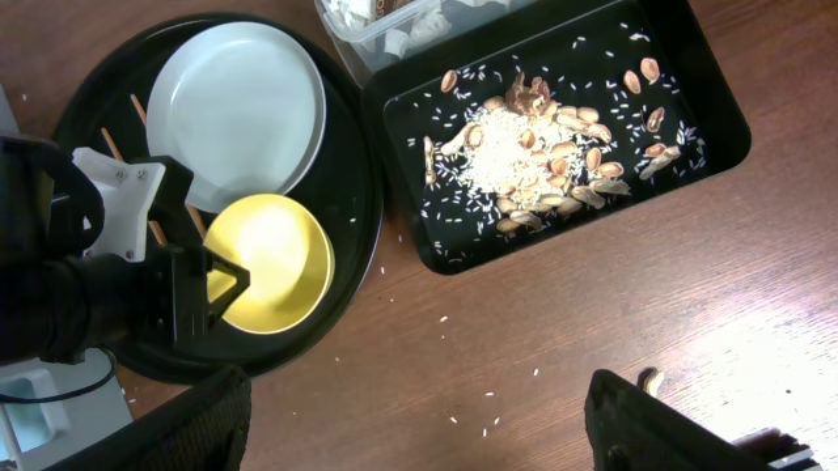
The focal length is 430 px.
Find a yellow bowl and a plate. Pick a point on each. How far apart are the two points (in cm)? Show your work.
Yellow bowl: pixel (266, 234), depth ≈ 39.0 cm
Plate: pixel (237, 104), depth ≈ 42.4 cm
Difference in the image plane ≈ 13.8 cm
Depth difference = 42.4 - 39.0 = 3.4 cm
Distance = √(difference in the image plane² + depth difference²) = √(13.8² + 3.4²) = 14.2 cm
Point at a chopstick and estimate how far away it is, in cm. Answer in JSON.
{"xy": [138, 106], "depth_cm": 44.4}
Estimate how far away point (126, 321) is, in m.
0.266
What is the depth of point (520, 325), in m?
0.376
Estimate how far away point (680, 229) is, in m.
0.361
